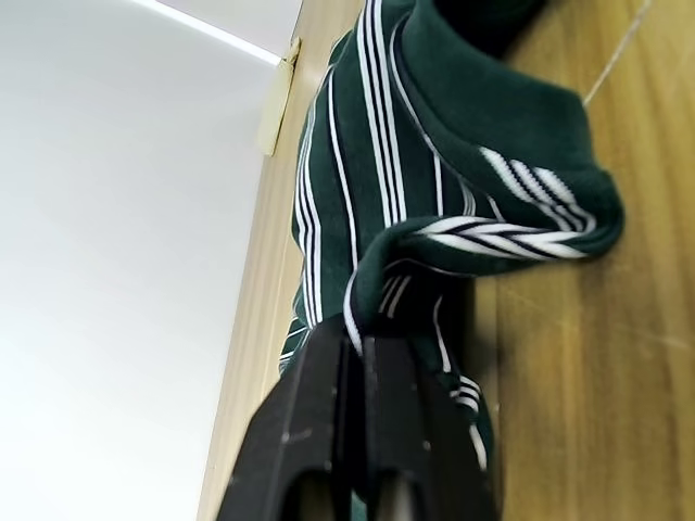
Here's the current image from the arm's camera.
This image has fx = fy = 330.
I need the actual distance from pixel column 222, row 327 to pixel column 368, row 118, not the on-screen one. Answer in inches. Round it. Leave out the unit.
25
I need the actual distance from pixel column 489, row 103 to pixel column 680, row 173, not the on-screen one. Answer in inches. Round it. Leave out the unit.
2
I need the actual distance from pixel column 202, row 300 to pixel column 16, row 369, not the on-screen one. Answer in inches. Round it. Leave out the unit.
12
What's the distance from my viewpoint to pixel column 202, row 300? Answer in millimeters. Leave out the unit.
668
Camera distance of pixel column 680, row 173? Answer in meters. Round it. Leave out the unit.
0.08
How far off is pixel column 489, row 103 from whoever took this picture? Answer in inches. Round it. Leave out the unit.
4
